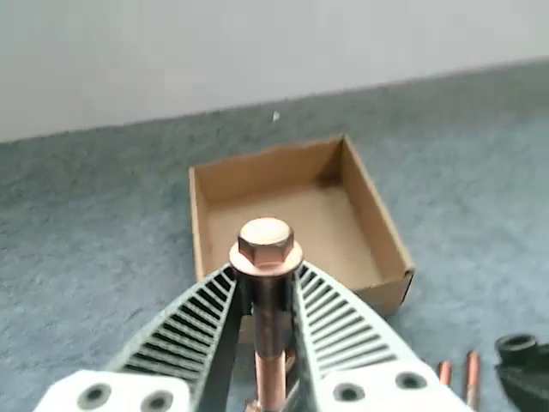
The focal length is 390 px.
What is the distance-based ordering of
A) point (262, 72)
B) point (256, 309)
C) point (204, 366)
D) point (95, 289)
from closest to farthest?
1. point (204, 366)
2. point (256, 309)
3. point (95, 289)
4. point (262, 72)

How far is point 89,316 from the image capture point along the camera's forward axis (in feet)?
1.059

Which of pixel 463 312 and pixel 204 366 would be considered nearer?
pixel 204 366

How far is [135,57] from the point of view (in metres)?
0.425

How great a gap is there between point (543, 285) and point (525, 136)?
189mm

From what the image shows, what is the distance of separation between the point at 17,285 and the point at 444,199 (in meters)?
0.405

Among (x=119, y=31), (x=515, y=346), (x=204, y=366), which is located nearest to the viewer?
(x=204, y=366)

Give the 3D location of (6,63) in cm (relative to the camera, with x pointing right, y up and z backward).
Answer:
(-28.3, 15.0, -40.8)

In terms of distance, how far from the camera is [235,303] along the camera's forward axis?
10.8cm

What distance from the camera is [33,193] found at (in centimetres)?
41.9

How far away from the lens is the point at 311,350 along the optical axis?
84 mm

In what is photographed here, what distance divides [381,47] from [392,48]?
15mm

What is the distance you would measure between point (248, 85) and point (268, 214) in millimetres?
182

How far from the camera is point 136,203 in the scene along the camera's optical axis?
0.401 metres

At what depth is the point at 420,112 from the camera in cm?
46.4

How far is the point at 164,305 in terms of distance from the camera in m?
0.325

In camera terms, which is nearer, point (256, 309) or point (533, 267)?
point (256, 309)

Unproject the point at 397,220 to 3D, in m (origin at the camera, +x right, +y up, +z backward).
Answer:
(0.117, -0.013, -0.367)

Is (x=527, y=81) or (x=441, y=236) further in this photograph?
(x=527, y=81)

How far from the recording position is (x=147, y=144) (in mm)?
458

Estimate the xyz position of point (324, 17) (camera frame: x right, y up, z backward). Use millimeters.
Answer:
(56, 207, -427)

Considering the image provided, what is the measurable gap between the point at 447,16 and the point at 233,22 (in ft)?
0.808

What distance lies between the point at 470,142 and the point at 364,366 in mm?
414
